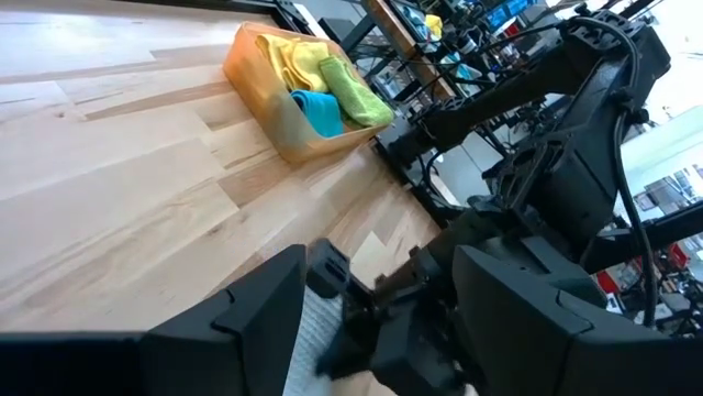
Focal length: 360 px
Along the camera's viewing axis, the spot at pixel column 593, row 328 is 6 cm out.
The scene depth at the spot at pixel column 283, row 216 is 42 cm.
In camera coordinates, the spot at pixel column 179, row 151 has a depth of 36 cm.
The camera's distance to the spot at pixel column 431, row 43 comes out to 173 cm.
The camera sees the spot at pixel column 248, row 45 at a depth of 45 cm.
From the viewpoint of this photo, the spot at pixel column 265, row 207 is 40 cm away.
